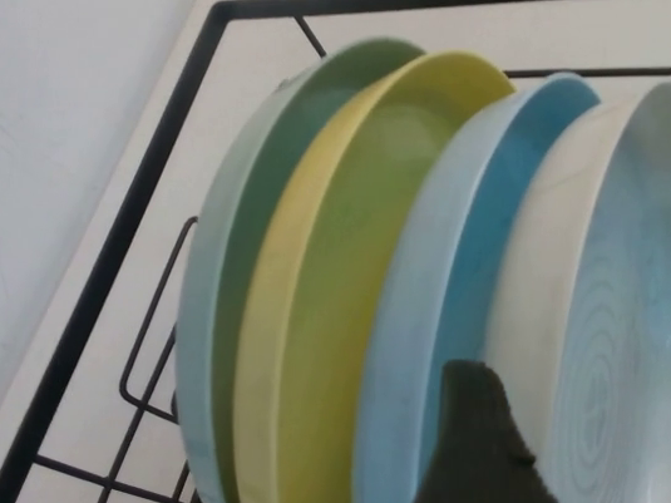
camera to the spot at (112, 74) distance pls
about 543 millimeters
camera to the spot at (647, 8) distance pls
about 397 millimeters
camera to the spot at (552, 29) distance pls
about 421 millimeters
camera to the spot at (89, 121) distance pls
about 528 millimeters
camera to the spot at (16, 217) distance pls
about 481 millimeters
